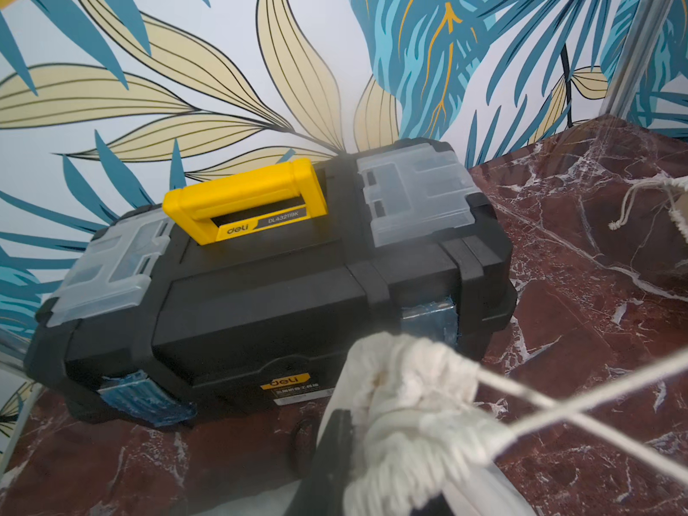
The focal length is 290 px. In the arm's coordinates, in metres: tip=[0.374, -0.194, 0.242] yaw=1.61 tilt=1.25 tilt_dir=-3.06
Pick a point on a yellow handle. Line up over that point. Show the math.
Yellow handle: pixel (193, 205)
Where the gripper would land: (406, 508)
Gap right in the picture ~ -0.140 m
Gap up in the picture ~ 0.159 m
Picture right, in the arm's axes = (cos(yaw), sin(yaw)) = (cos(1.61), sin(1.61)) = (-0.039, 0.999)
Picture up, in the arm's axes = (-sin(yaw), cos(yaw)) = (-0.999, -0.039)
Move = gap right * picture right + gap up * picture up = -0.140 * (-0.039, 0.999) + 0.159 * (-0.999, -0.039) = (-0.153, -0.146) m
Target = tip + move = (0.374, -0.194) + (-0.153, -0.146) = (0.221, -0.340) m
Distance to move = sqrt((-0.153)**2 + (-0.146)**2) = 0.211 m
Lined up before the move (within 0.02 m)? 0.211 >= 0.02, so no
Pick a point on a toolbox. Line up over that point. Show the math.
Toolbox: pixel (213, 305)
Where the gripper would land: (406, 508)
Gap right in the picture ~ -0.128 m
Gap up in the picture ~ 0.101 m
Picture right, in the arm's axes = (cos(yaw), sin(yaw)) = (cos(1.61), sin(1.61)) = (-0.039, 0.999)
Picture up, in the arm's axes = (-sin(yaw), cos(yaw)) = (-0.999, -0.039)
Move = gap right * picture right + gap up * picture up = -0.128 * (-0.039, 0.999) + 0.101 * (-0.999, -0.039) = (-0.096, -0.132) m
Target = tip + move = (0.374, -0.194) + (-0.096, -0.132) = (0.278, -0.326) m
Distance to move = sqrt((-0.096)**2 + (-0.132)**2) = 0.163 m
Lined up before the move (within 0.02 m)? 0.163 >= 0.02, so no
